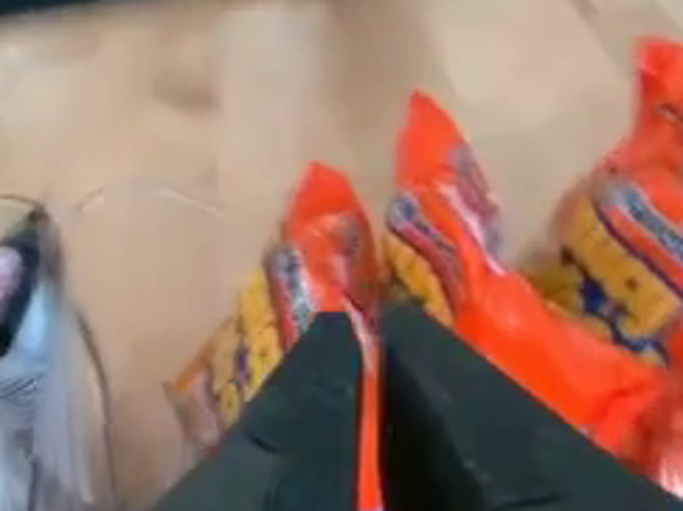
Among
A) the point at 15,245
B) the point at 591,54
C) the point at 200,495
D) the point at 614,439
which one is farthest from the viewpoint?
the point at 591,54

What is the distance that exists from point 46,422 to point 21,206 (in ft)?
0.951

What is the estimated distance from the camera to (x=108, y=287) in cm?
44.0

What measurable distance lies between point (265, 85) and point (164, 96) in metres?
0.069

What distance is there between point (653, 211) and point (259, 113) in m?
0.319

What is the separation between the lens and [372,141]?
1.695 feet

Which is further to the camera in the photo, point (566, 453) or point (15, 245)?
point (15, 245)

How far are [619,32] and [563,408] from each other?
0.413 meters

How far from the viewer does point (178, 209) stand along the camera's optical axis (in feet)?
1.599

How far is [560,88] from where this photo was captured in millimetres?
539

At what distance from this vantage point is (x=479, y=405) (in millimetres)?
80

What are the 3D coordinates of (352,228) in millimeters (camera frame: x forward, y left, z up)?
(290, -3, 9)

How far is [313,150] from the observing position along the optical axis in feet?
1.707

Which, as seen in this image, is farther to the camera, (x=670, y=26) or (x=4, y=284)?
(x=670, y=26)

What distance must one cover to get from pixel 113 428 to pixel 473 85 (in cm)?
30.5

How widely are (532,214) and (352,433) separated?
1.266ft

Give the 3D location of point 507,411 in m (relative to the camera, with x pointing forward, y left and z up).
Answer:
(0.079, -0.014, -0.013)

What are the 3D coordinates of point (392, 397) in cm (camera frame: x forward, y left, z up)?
(8.9, -0.5, -1.3)

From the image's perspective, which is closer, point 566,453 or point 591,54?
point 566,453

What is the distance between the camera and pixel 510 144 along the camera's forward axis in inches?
19.61

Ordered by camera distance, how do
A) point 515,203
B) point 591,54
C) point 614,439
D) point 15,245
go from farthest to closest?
point 591,54 > point 515,203 > point 15,245 > point 614,439

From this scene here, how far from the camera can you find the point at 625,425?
0.765 ft

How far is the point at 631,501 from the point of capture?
6.4cm
